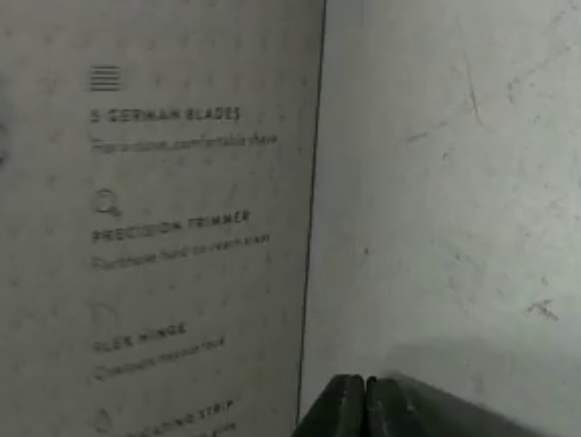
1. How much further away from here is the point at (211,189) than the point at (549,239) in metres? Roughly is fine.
0.04
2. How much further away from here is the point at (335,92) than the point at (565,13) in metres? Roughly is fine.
0.05
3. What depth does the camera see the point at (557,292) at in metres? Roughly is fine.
0.10
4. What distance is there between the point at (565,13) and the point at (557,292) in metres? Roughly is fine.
0.04
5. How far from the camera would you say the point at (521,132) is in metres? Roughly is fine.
0.11
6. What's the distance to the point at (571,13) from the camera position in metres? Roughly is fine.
0.10
